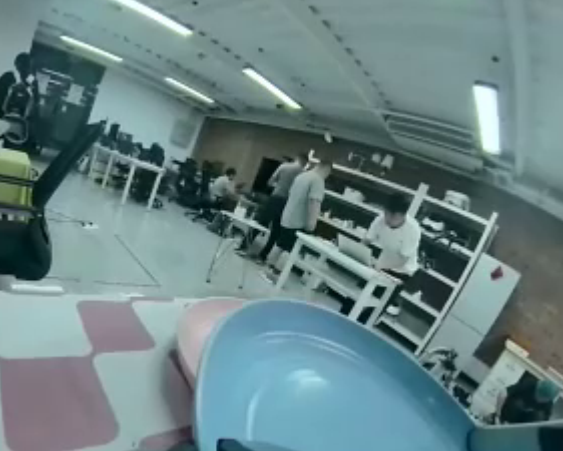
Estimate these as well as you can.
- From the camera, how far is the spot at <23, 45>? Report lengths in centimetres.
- Somewhere near 337.5 cm.
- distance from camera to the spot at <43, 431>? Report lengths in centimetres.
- That's 10.8 cm.
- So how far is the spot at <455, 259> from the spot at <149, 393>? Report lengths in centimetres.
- roughly 444.9 cm
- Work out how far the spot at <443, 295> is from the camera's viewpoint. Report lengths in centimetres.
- 388.7 cm from the camera.
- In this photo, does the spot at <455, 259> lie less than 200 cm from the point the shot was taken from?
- No.
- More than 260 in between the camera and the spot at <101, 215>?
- No.
